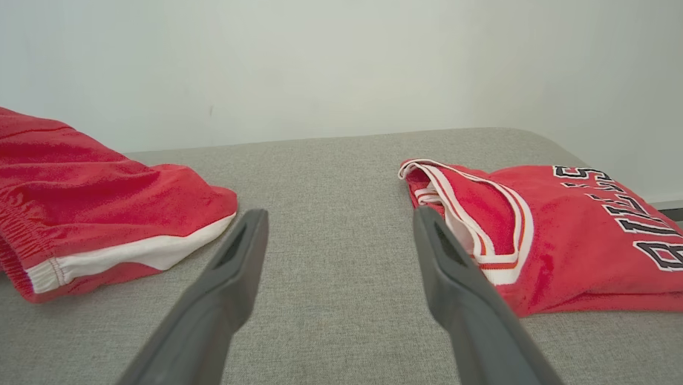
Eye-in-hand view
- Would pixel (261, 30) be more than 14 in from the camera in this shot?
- yes
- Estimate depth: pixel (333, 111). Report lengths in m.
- approx. 0.658 m
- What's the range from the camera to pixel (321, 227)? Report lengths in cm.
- approx. 29.9 cm
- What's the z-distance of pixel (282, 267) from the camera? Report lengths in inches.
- approx. 10.3 in
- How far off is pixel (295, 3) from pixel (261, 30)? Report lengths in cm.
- approx. 6.8 cm
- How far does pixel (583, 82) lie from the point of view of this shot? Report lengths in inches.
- approx. 25.5 in
